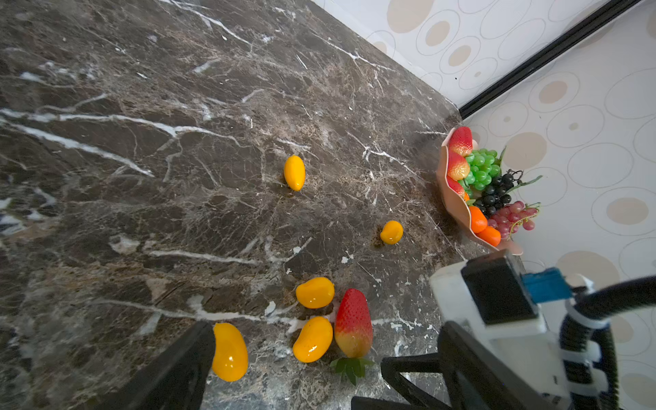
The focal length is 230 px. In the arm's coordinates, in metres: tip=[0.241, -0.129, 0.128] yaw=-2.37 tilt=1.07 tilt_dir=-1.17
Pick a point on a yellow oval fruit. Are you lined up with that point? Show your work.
Yellow oval fruit: pixel (313, 342)
Going straight down, the gripper lands at: (243, 337)
Error right in the image: about 0.059 m
Error up in the image: about -0.004 m
Image right, in the arm's axes = (cos(yaw), sin(yaw)) = (cos(-2.37), sin(-2.37)) = (-0.717, -0.697)
Image up, in the arm's axes = (-sin(yaw), cos(yaw)) = (0.697, -0.717)
Move = error right * image right + error up * image up = 0.059 * (-0.717, -0.697) + (-0.004) * (0.697, -0.717) = (-0.045, -0.038) m
Goal = tip + move = (0.241, -0.129) + (-0.045, -0.038) = (0.196, -0.167) m
Distance to move = sqrt((-0.045)^2 + (-0.038)^2) = 0.059 m
Lined up (within 0.02 m)? 0.059 >= 0.02, so no
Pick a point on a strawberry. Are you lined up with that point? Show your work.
Strawberry: pixel (456, 165)
Going straight down, the gripper lands at: (243, 337)
Error right in the image: about 0.321 m
Error up in the image: about 0.250 m
Image right, in the arm's axes = (cos(yaw), sin(yaw)) = (cos(-2.37), sin(-2.37)) = (-0.717, -0.697)
Image up, in the arm's axes = (-sin(yaw), cos(yaw)) = (0.697, -0.717)
Move = error right * image right + error up * image up = 0.321 * (-0.717, -0.697) + 0.250 * (0.697, -0.717) = (-0.056, -0.403) m
Goal = tip + move = (0.241, -0.129) + (-0.056, -0.403) = (0.185, -0.532) m
Distance to move = sqrt((-0.056)^2 + (-0.403)^2) = 0.407 m
Lined up (within 0.02 m)? 0.407 >= 0.02, so no
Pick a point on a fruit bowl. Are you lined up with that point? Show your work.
Fruit bowl: pixel (456, 207)
Going straight down, the gripper lands at: (243, 337)
Error right in the image: about 0.315 m
Error up in the image: about 0.178 m
Image right, in the arm's axes = (cos(yaw), sin(yaw)) = (cos(-2.37), sin(-2.37)) = (-0.717, -0.697)
Image up, in the arm's axes = (-sin(yaw), cos(yaw)) = (0.697, -0.717)
Move = error right * image right + error up * image up = 0.315 * (-0.717, -0.697) + 0.178 * (0.697, -0.717) = (-0.102, -0.347) m
Goal = tip + move = (0.241, -0.129) + (-0.102, -0.347) = (0.139, -0.476) m
Distance to move = sqrt((-0.102)^2 + (-0.347)^2) = 0.362 m
Lined up (within 0.02 m)? 0.362 >= 0.02, so no
